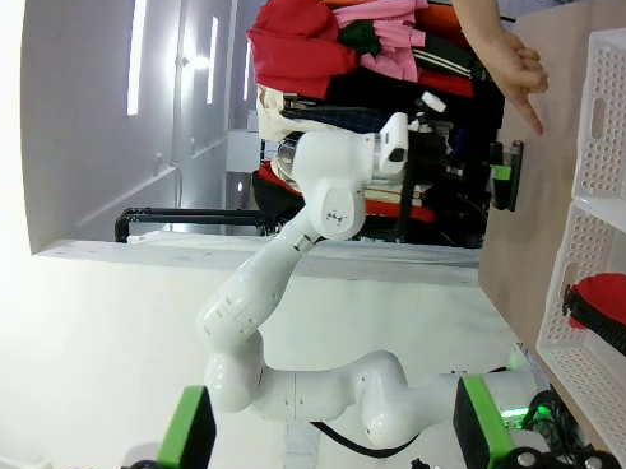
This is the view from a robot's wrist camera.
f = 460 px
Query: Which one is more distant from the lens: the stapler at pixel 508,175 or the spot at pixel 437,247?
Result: the spot at pixel 437,247
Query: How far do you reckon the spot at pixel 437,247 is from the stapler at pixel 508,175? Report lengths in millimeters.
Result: around 1577 millimeters
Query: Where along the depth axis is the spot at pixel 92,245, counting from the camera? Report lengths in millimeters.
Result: around 2165 millimeters
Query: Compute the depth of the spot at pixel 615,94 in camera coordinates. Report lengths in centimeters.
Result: around 45.9 centimeters
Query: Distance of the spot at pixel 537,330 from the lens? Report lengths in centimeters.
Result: around 70.3 centimeters
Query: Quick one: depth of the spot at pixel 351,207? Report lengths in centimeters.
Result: around 69.7 centimeters
